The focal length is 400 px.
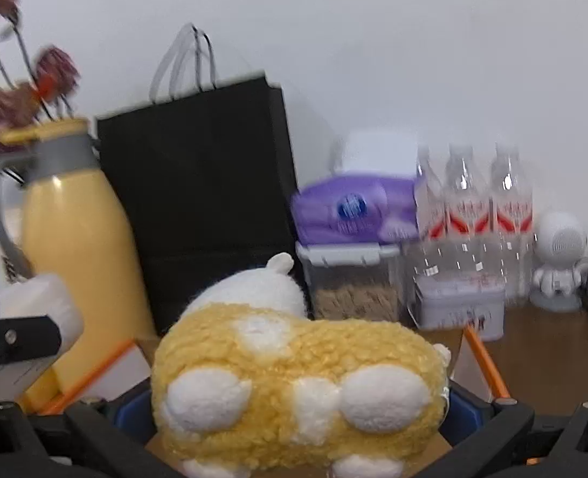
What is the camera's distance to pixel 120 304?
40.2 cm

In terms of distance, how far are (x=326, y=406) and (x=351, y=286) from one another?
0.37 m

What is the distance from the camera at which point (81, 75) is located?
58.2 cm

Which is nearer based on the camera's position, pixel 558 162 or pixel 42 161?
pixel 42 161

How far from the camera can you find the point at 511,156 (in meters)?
0.48

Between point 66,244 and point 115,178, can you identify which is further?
point 115,178

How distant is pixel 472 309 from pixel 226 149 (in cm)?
34.2

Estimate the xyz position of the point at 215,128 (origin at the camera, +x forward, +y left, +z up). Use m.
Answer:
(0.458, 0.092, 0.131)

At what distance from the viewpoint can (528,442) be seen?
0.07 m

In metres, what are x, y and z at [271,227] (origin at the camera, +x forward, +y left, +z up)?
(0.466, 0.026, 0.014)

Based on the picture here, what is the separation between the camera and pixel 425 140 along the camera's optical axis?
52.6 cm

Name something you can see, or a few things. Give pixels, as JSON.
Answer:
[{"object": "yellow-white plush toy", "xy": [299, 383]}]

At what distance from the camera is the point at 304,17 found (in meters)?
0.52

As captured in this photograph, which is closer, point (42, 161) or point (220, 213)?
point (42, 161)

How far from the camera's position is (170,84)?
1.855ft

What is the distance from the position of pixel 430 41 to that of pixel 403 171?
0.719ft

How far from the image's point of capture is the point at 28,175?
14.49 inches
